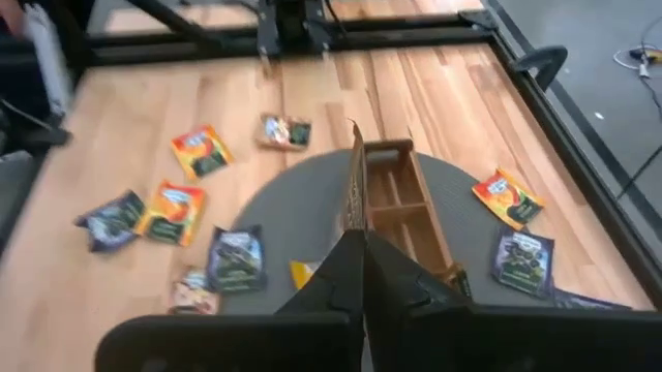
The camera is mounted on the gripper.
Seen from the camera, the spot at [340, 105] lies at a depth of 53 cm.
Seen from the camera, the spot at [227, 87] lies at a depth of 55 cm.
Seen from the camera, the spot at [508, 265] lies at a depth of 38 cm.
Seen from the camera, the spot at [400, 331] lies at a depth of 6 cm.
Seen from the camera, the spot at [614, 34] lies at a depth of 215 cm.
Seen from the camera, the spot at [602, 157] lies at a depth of 158 cm.
